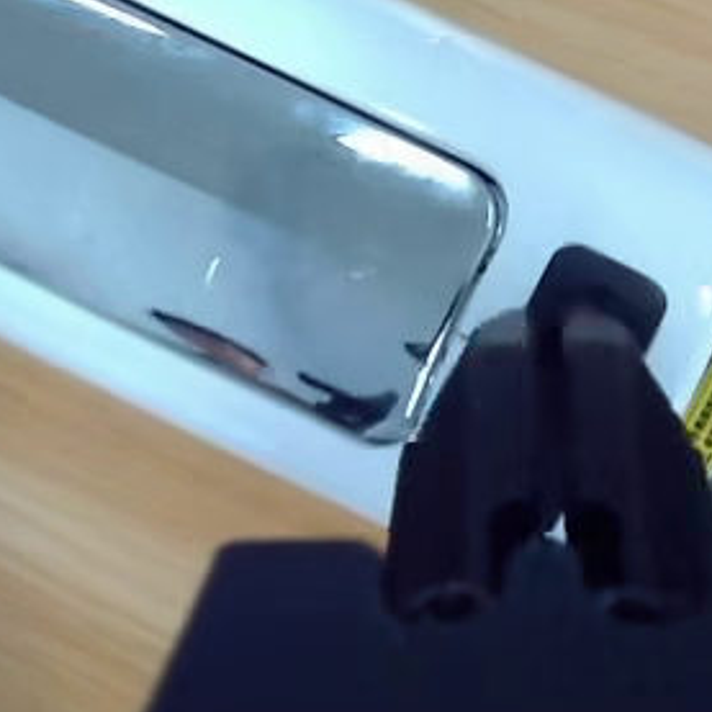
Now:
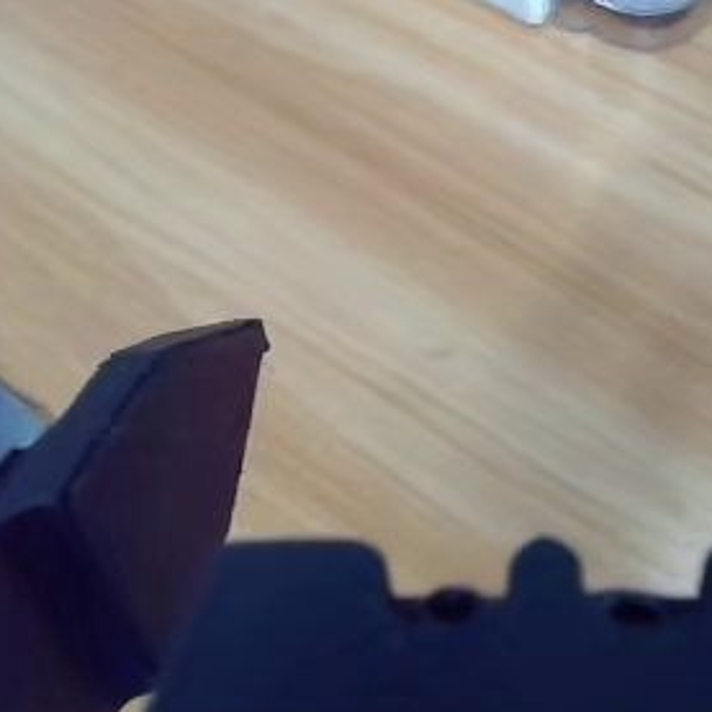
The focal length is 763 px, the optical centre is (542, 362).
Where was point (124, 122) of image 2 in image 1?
[169, 556]
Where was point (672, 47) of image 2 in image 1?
hidden
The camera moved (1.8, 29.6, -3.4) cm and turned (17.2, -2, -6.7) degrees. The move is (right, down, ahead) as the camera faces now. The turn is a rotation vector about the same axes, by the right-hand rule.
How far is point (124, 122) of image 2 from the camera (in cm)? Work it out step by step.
Match in image 1: (169, 556)
Lens distortion: small
With the camera's turn undone = (169, 556) rotated by (-17.2, 2, 6.7) degrees = (122, 770)
Parallax in y = 770 − 122 = 648 px
Pixels from centre = 770 − 362 = 408 px
Depth = (focal length × move down − pixels from centre × move ahead) ÷ parallax = (763 × 29.6 − 408 × (-3.4)) ÷ 648 = (22584.8 − (-1387.2)) ÷ 648 = 23972 ÷ 648 = 37.0 cm
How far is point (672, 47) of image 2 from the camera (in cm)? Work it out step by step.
Match in image 1: hidden, so can't triangulate
Depth by eye ≈ 34.8 cm
